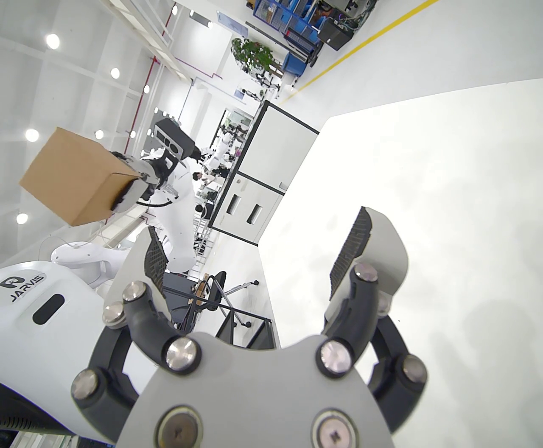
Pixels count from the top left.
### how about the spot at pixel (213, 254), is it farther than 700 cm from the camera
no

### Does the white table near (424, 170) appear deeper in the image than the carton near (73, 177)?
yes

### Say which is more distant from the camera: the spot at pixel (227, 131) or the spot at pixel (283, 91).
the spot at pixel (283, 91)

